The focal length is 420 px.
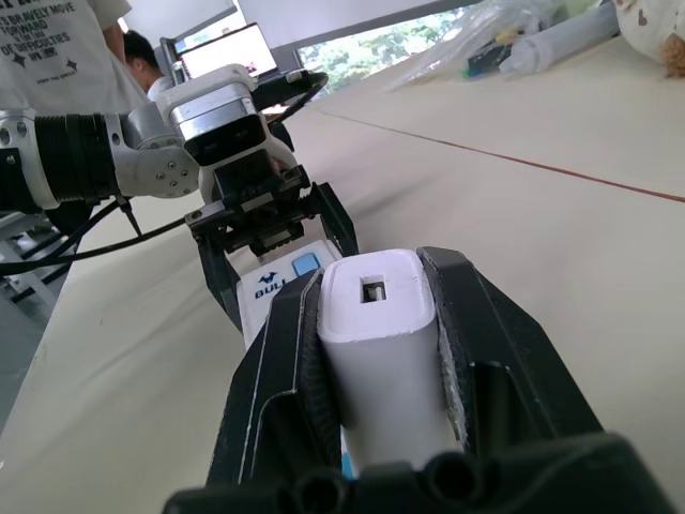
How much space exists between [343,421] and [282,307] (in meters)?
0.025

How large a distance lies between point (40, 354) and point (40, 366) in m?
0.016

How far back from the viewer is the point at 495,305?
0.067 metres

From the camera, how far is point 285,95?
218mm

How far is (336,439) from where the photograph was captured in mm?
72

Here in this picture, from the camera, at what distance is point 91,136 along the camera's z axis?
0.259 metres

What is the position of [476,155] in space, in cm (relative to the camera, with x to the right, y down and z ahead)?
(10.7, -7.7, 32.3)

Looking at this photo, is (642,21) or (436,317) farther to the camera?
(642,21)

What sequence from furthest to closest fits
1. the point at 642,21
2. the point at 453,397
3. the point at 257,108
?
the point at 642,21
the point at 257,108
the point at 453,397

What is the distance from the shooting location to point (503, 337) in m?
0.063

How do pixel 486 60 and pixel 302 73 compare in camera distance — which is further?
pixel 486 60

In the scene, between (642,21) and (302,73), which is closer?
(302,73)

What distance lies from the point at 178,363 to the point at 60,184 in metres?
0.136

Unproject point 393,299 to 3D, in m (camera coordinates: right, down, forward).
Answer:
(0.010, 0.008, 0.078)

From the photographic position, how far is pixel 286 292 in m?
0.083

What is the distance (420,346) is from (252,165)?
178 mm

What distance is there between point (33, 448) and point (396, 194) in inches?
10.15

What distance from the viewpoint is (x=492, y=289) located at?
0.233 feet

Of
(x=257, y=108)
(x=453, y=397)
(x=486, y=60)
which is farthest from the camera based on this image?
(x=486, y=60)

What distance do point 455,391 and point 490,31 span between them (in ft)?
1.787

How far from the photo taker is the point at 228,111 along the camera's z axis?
7.56 inches

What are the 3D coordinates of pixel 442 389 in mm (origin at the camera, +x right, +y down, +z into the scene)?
(19, 24, 78)

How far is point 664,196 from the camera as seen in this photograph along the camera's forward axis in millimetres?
200
